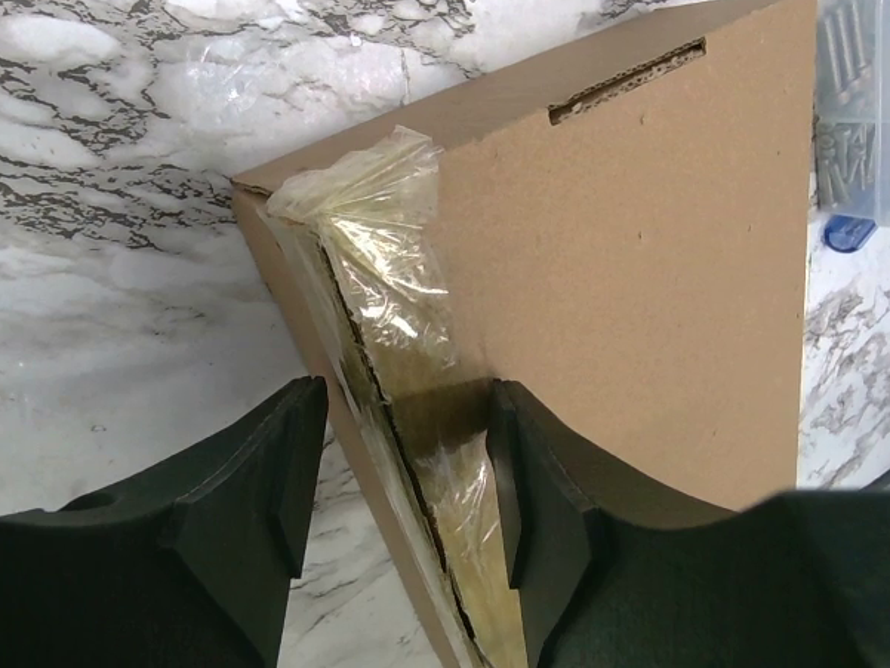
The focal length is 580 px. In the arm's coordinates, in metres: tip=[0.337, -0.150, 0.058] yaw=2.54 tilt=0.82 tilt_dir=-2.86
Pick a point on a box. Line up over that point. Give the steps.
Box: pixel (615, 231)
Going straight down, the gripper lands at: (405, 393)
Error right in the picture ≈ 0.055 m
Error up in the picture ≈ 0.039 m
Picture right, in the arm's axes = (cos(yaw), sin(yaw)) = (cos(2.54), sin(2.54)) = (-0.824, 0.566)
Picture up, in the arm's axes = (-sin(yaw), cos(yaw)) = (-0.566, -0.824)
Move = error right · picture right + error up · picture up = 0.055 · (-0.824, 0.566) + 0.039 · (-0.566, -0.824) = (-0.067, -0.001) m
Target = tip + move = (0.337, -0.150) + (-0.067, -0.001) = (0.270, -0.151) m
Distance to move = √((-0.067)² + (-0.001)²) = 0.067 m
Lined up already (within 0.02 m)? 0.067 ≥ 0.02, so no
